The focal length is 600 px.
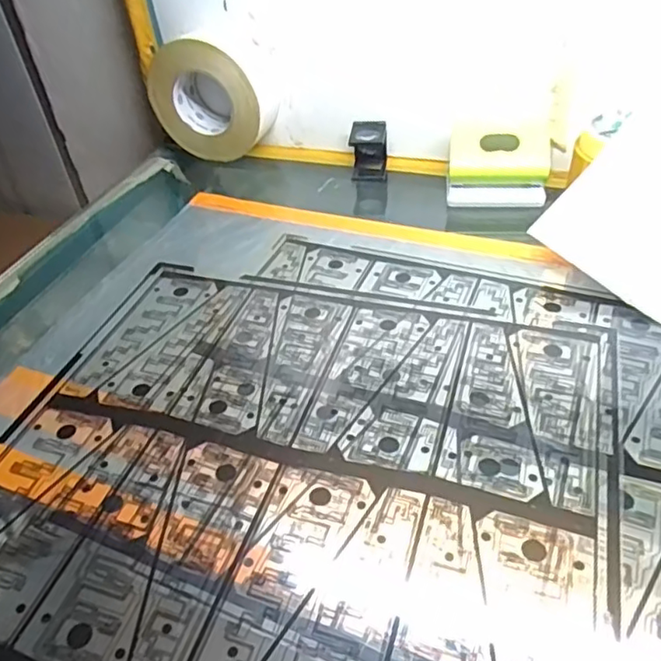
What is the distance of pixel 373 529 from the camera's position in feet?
1.177

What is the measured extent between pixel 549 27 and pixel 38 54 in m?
0.702

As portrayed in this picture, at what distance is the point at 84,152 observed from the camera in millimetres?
957

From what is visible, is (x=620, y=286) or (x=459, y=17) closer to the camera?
(x=620, y=286)

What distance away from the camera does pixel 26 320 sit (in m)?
0.632

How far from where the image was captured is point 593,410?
41.2 cm

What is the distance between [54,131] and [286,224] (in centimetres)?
56.5

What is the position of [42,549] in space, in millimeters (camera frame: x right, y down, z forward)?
(-177, 134, 368)

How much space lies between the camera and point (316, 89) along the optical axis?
2.315 feet

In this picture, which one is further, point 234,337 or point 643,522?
point 234,337

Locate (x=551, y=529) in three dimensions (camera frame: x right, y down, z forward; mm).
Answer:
(128, 116, 349)

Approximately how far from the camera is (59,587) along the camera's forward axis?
349mm

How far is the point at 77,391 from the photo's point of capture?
46.6 cm

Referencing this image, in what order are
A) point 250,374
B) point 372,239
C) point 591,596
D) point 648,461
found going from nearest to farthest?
point 591,596 < point 648,461 < point 250,374 < point 372,239

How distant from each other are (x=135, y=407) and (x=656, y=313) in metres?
0.412

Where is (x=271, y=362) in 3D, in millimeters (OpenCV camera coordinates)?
(-46, 25, 472)

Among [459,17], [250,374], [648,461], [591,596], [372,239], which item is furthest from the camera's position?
[459,17]

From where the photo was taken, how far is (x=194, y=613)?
33.1 cm

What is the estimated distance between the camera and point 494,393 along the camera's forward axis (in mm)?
431

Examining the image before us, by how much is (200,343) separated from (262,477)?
15.0 cm

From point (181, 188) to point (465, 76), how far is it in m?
0.391

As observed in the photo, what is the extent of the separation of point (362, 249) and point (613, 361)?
247 mm

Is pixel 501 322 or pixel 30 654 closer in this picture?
pixel 30 654
